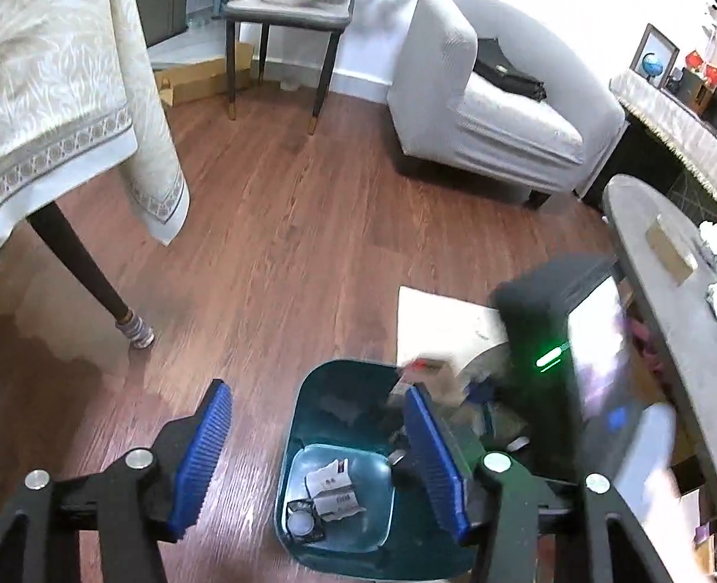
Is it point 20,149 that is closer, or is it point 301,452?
point 20,149

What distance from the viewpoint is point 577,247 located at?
121.3cm

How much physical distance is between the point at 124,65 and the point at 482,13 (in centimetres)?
138.2

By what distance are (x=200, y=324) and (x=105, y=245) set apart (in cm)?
33.9

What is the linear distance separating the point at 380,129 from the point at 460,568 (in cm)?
139.1

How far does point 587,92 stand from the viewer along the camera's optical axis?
36.88 inches

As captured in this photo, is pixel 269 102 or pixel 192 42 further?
pixel 192 42

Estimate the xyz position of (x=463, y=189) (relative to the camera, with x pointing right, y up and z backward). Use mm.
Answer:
(370, 351, -1209)

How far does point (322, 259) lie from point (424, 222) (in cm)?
35.2

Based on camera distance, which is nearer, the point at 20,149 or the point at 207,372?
the point at 20,149

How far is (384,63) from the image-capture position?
1391 millimetres

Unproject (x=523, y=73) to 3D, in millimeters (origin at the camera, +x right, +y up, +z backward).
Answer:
(616, 775, -1063)

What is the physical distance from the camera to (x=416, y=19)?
36.46 inches

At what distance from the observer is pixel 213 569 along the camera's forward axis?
0.41 meters

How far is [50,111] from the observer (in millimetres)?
176

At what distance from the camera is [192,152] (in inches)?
39.25

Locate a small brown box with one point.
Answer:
[671, 251]

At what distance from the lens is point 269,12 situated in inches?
34.09
